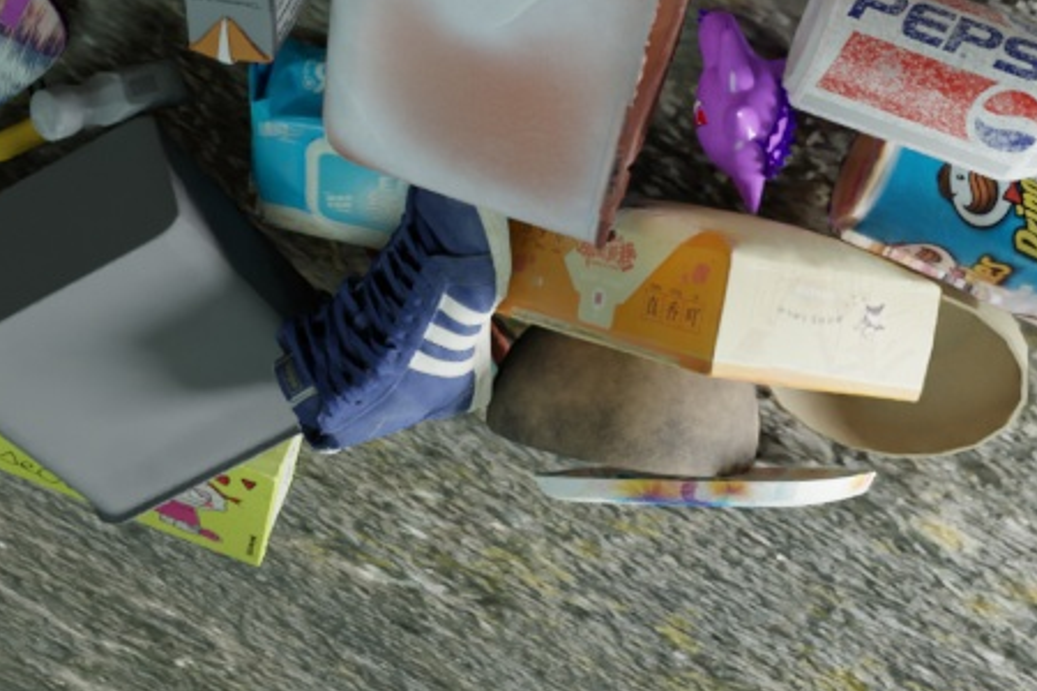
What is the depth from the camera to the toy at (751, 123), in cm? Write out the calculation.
Opposite edges: (744, 34), (744, 209)
Actual size across the view ~ 9.1 cm
Size in the image = 209 - 34 = 175 px
Focal length ~ 2110 px
Depth = focal length * actual size / size in the image = 2110 * 9.1 / 175 = 109.7 cm
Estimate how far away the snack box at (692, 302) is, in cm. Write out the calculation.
Opposite edges: (509, 243), (936, 328)
Actual size across the view ~ 23.2 cm
Size in the image = sqrt((936 - 509)**2 + (328 - 243)**2) = 435 px
Depth = focal length * actual size / size in the image = 2110 * 23.2 / 435 = 112.5 cm
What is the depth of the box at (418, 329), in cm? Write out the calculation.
Opposite edges: (407, 217), (407, 429)
Actual size across the view ~ 13.3 cm
Size in the image = 429 - 217 = 212 px
Depth = focal length * actual size / size in the image = 2110 * 13.3 / 212 = 132.4 cm
